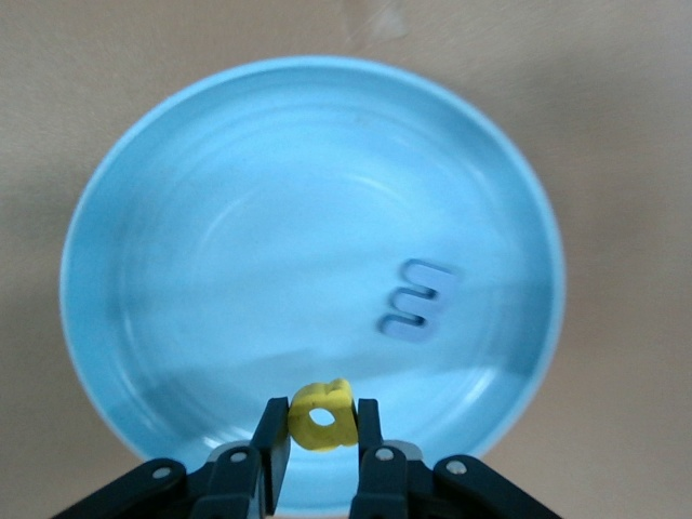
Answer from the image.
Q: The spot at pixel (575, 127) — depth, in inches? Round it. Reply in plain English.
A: Looking through the camera, the spot at pixel (575, 127) is about 7 in away.
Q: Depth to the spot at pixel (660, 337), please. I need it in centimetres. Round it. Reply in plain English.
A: Seen from the camera, the spot at pixel (660, 337) lies at a depth of 21 cm.
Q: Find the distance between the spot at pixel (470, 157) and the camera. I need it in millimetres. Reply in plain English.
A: Along the camera's viewing axis, the spot at pixel (470, 157) is 162 mm out.
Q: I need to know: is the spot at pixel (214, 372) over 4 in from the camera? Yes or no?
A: Yes.
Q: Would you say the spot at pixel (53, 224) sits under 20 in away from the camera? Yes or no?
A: Yes.
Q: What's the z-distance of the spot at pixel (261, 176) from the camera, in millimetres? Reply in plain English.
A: The camera is separated from the spot at pixel (261, 176) by 167 mm.
